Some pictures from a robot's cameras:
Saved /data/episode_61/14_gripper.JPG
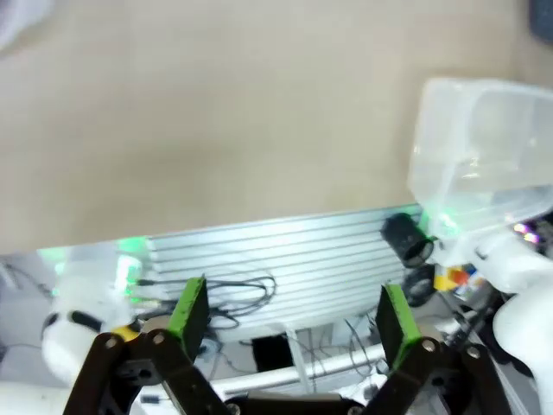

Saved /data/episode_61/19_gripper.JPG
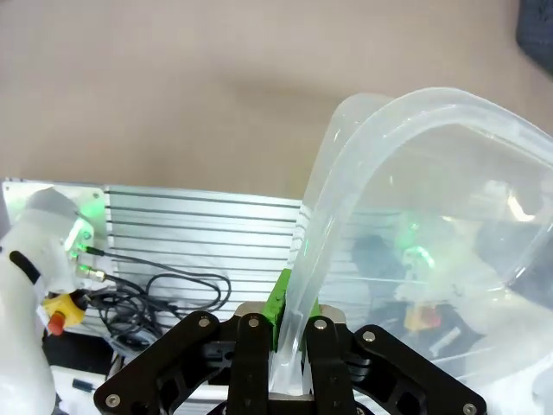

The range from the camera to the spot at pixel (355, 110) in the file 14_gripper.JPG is 13.7 inches.
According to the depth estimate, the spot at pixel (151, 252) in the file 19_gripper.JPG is 22.6 inches from the camera.
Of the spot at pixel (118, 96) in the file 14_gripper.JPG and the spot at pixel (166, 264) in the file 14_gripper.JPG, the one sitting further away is the spot at pixel (166, 264) in the file 14_gripper.JPG.
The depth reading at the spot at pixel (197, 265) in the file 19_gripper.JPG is 23.9 inches.
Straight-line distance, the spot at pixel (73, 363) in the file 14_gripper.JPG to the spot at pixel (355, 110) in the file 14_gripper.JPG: 19.4 inches.
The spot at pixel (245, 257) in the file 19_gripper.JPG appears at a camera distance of 24.3 inches.
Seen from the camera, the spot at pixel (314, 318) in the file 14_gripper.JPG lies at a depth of 31.7 inches.
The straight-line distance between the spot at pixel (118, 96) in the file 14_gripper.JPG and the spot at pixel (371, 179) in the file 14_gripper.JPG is 12.9 inches.
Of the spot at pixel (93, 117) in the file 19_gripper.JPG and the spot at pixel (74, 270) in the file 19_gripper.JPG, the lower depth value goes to the spot at pixel (93, 117) in the file 19_gripper.JPG.
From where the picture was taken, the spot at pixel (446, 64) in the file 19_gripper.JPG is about 13.6 inches away.
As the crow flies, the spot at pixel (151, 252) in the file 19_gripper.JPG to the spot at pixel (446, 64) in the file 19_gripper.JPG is 23.3 inches.
